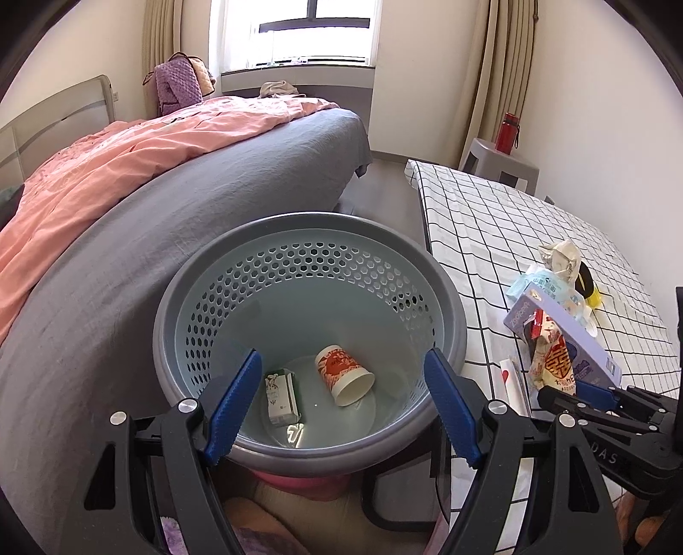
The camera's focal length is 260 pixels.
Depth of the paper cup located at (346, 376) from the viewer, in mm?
364 mm.
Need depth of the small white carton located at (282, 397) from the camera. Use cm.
37 cm.
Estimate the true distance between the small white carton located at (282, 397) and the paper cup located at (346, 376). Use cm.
11 cm.
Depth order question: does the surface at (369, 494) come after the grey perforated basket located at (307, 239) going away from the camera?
Yes.
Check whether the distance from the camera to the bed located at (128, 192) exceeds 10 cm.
Yes.
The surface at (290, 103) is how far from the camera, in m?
0.74 m.
